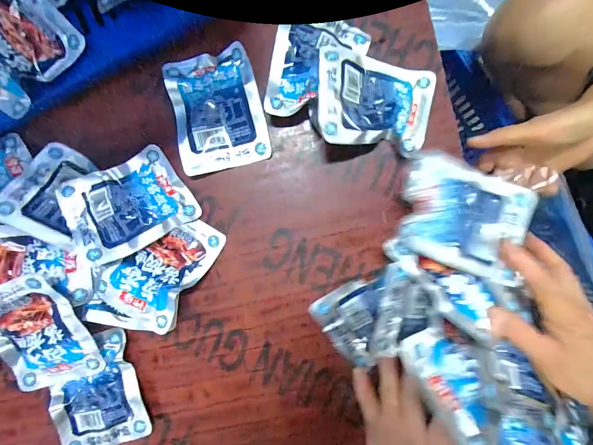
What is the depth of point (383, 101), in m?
0.297
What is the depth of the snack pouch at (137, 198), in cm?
32.7
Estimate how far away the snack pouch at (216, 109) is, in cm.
33.4
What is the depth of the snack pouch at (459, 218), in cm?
29.2
